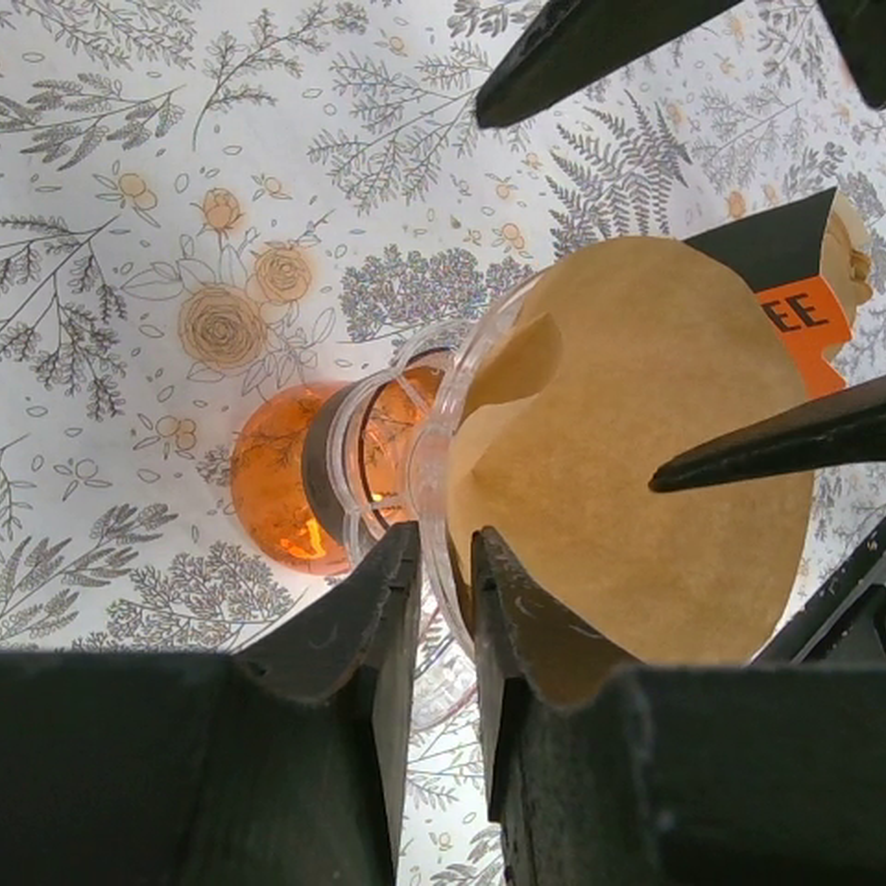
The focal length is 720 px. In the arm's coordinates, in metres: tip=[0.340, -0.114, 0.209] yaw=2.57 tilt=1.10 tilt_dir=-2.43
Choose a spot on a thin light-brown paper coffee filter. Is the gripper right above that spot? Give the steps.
Thin light-brown paper coffee filter: pixel (648, 351)
Going straight down, the gripper lands at: (224, 552)
Gap right in the picture ≈ 0.049 m
Gap up in the picture ≈ 0.046 m
Picture right, in the arm's axes = (cos(yaw), sin(yaw)) = (cos(2.57), sin(2.57)) = (-0.841, 0.541)
Picture up, in the arm's axes = (-sin(yaw), cos(yaw)) = (-0.541, -0.841)
Move = gap right × picture right + gap up × picture up = 0.049 × (-0.841, 0.541) + 0.046 × (-0.541, -0.841) = (-0.066, -0.012) m
New position = tip + move = (0.340, -0.114) + (-0.066, -0.012) = (0.274, -0.126) m
Distance to move = √((-0.066)² + (-0.012)²) = 0.067 m
Lined up (within 0.02 m)? 0.067 ≥ 0.02, so no
